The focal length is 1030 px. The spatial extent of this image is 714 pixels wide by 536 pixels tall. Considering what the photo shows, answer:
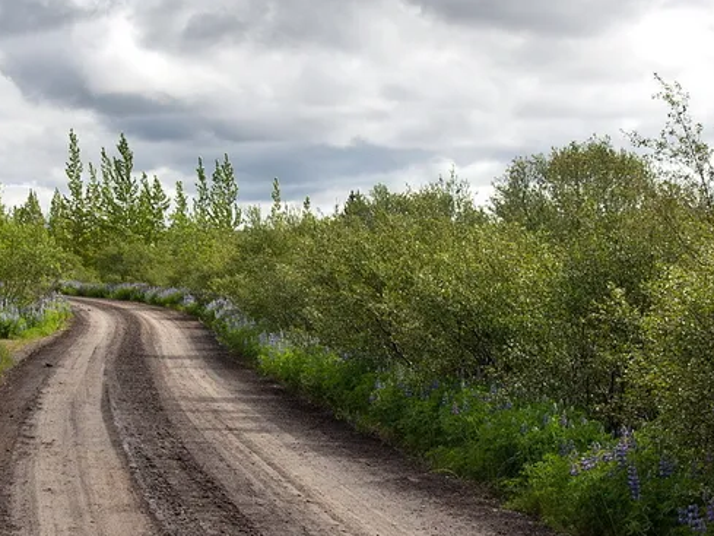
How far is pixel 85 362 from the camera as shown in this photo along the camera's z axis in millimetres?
27040

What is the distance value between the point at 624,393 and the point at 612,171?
88.6 feet

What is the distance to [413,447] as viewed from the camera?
1565cm

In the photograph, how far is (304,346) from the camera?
26.5 meters

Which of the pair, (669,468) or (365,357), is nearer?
(669,468)

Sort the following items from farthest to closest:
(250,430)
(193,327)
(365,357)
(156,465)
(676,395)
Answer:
(193,327) → (365,357) → (250,430) → (156,465) → (676,395)

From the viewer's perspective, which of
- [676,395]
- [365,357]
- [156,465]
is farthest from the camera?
[365,357]

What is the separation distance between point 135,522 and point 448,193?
112 ft

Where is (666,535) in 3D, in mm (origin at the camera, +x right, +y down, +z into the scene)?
(2764, 2401, 9126)

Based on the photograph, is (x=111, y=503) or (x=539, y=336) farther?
(x=539, y=336)

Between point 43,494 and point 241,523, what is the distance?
9.27 feet

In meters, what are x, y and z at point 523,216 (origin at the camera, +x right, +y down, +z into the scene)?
(5.89, -1.76, 36.89)

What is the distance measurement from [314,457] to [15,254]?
27.0m

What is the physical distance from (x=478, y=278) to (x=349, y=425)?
141 inches

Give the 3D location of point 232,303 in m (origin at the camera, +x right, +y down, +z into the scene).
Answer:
(-5.29, 1.54, 43.45)

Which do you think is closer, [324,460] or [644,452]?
[644,452]

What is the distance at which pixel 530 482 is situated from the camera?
11.5 meters

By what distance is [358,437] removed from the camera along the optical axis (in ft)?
56.1

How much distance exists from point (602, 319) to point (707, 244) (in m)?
2.38

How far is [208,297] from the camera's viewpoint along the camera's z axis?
5510 cm

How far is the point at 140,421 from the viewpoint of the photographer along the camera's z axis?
17460 mm

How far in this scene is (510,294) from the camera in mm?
16845

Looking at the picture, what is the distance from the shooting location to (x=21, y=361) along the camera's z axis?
89.7ft
